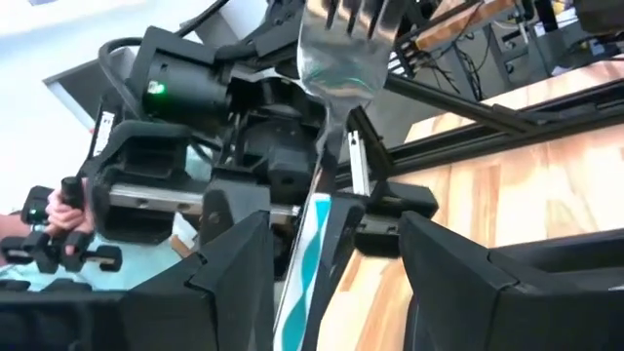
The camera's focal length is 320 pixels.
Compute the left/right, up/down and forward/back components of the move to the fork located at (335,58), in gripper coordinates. left: 0.2 centimeters, then up: 5.4 centimeters, then forward: 1.2 centimeters
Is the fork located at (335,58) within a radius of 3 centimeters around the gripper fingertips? no
